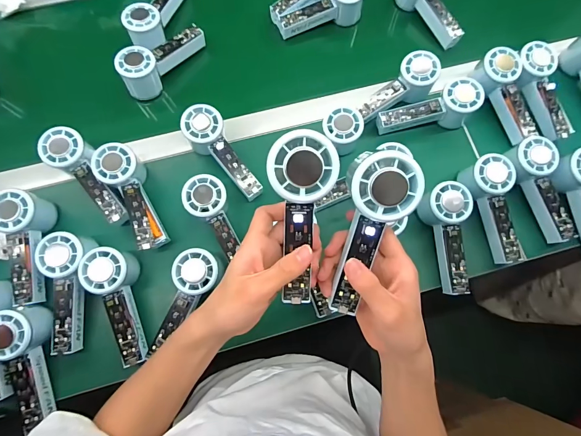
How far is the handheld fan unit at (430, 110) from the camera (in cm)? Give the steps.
Endpoints: (378, 134), (483, 88)
True size: about 17.4 cm
Size in the image = sqrt((483 - 378)^2 + (134 - 88)^2) = 115 px
Focal length: about 340 px
Distance = focal length * true size / size in the image = 340 * 17.4 / 115 = 51.4 cm
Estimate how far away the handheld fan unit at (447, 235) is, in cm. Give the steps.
Endpoints: (449, 180), (444, 293)
True size: about 15.7 cm
Size in the image = sqrt((449 - 444)^2 + (293 - 180)^2) = 113 px
Distance = focal length * true size / size in the image = 340 * 15.7 / 113 = 47.2 cm
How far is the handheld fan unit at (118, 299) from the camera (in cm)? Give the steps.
Endpoints: (89, 250), (145, 360)
True size: about 15.8 cm
Size in the image = sqrt((145 - 89)^2 + (360 - 250)^2) = 123 px
Distance = focal length * true size / size in the image = 340 * 15.8 / 123 = 43.7 cm
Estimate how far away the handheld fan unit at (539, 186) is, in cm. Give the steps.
Endpoints: (525, 138), (572, 240)
True size: about 16.2 cm
Size in the image = sqrt((572 - 525)^2 + (240 - 138)^2) = 112 px
Distance = focal length * true size / size in the image = 340 * 16.2 / 112 = 49.2 cm
